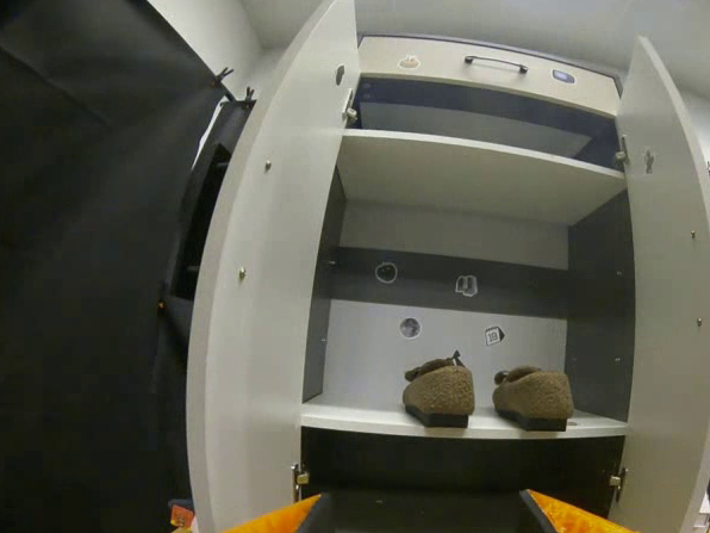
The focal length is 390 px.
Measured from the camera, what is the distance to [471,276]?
0.719m

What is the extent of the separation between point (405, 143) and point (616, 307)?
43.7 cm

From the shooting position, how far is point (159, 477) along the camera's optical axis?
799 mm

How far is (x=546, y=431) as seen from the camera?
380 millimetres

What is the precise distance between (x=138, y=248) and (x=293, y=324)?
72.4 cm

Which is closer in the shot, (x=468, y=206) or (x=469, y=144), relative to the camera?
(x=469, y=144)

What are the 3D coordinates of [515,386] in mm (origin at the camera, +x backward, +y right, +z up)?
(-433, 203, -173)

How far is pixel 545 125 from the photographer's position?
1.970 feet

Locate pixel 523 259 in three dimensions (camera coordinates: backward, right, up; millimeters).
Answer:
(-710, 333, 24)

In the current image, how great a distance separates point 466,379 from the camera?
1.338 feet

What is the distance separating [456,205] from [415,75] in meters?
0.306

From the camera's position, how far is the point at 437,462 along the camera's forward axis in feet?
2.123

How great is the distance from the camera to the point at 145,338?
2.942 ft

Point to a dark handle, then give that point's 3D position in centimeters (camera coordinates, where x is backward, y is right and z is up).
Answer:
(494, 63), at (-55.2, 21.1, 41.7)

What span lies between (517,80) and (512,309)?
1.616ft

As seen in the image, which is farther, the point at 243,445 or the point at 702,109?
the point at 702,109

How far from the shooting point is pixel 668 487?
0.794 feet

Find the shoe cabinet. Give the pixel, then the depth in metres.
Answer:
(474, 179), 0.611 metres

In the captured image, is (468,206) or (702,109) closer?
(468,206)
